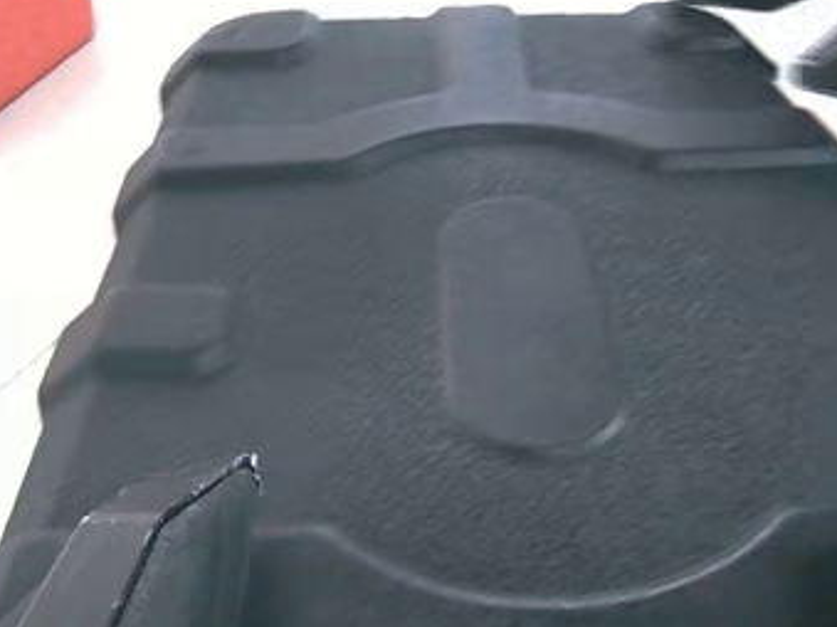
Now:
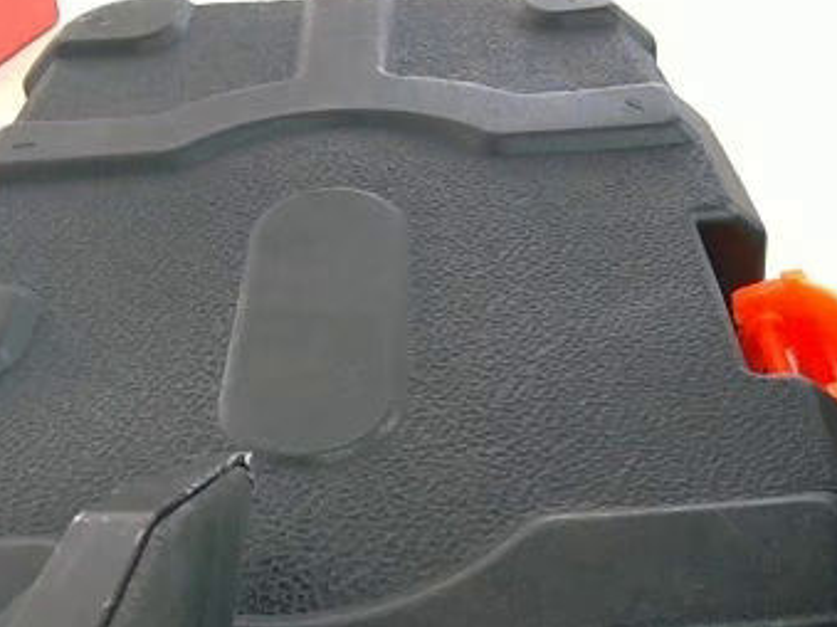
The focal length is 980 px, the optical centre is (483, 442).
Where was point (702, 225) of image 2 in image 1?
out of view
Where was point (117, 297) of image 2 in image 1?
[319, 298]
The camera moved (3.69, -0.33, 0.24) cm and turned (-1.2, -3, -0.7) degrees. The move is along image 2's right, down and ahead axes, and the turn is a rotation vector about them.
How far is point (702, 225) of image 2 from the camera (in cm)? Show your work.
Match in image 1: out of view, so can't triangulate
Estimated depth ≈ 15.1 cm
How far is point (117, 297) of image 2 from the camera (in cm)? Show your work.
Match in image 1: (319, 298)
Lens distortion: small
Without the rotation = (319, 298) rotated by (1.2, 3, 0.7) degrees = (373, 276)
Shift in x = 373 − 117 = 256 px
Pixels from centre = 373 − 483 = -110 px
Depth = (focal length × move right − pixels from centre × move ahead) / shift = (980 × 3.69 − (-110) × 0.24) / 256 = (3616.2 − (-26.4)) / 256 = 3642.6 / 256 = 14.2 cm
